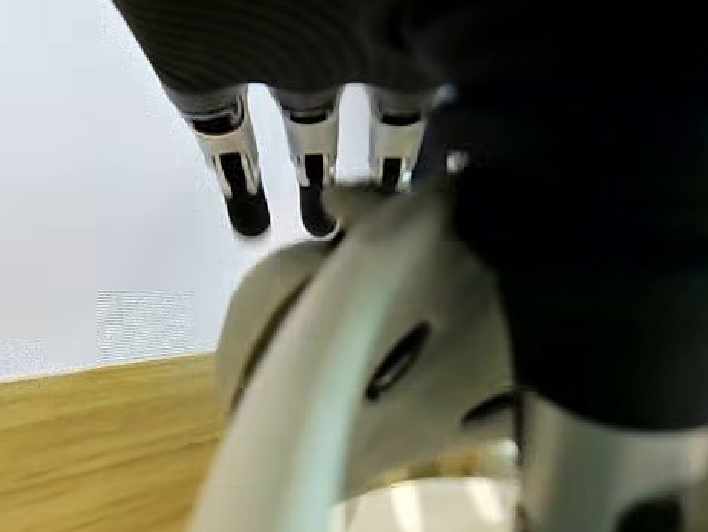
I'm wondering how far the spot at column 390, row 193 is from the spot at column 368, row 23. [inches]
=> ~0.9 inches
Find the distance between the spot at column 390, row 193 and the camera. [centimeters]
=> 7.2 centimeters or so.
